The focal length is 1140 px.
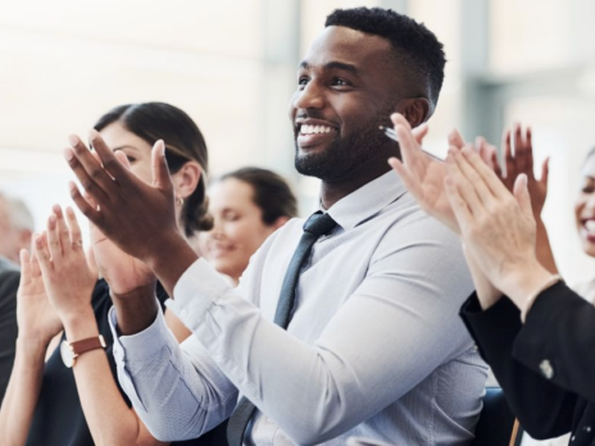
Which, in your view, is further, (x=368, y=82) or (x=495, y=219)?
(x=368, y=82)

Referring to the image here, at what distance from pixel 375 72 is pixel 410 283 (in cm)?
46

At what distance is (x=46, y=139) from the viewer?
21.6 feet

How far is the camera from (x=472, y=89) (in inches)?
318

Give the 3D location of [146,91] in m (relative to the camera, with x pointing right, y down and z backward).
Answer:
(-0.92, -0.81, -6.96)

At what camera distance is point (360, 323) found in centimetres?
176

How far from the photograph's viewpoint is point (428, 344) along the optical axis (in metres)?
1.79

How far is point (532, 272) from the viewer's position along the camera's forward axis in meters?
1.49

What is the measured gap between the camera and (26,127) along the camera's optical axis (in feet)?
21.3

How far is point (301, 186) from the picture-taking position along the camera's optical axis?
7535 mm

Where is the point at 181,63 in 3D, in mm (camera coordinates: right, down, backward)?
(-730, -1005, -7148)

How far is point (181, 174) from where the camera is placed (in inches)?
108

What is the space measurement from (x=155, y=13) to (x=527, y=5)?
2.59 metres

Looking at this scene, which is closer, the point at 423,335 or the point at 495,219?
the point at 495,219

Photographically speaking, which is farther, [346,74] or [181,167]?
[181,167]

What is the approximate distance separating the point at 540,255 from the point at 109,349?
45.0 inches

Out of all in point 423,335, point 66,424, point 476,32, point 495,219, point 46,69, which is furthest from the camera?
point 476,32

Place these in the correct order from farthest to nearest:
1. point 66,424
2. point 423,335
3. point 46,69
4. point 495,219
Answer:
1. point 46,69
2. point 66,424
3. point 423,335
4. point 495,219

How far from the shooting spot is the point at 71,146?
5.53 ft

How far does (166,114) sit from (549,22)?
552 cm

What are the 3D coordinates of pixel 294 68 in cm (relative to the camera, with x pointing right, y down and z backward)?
(-2, -103, -762)

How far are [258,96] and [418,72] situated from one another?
538 cm

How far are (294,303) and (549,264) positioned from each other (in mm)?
513
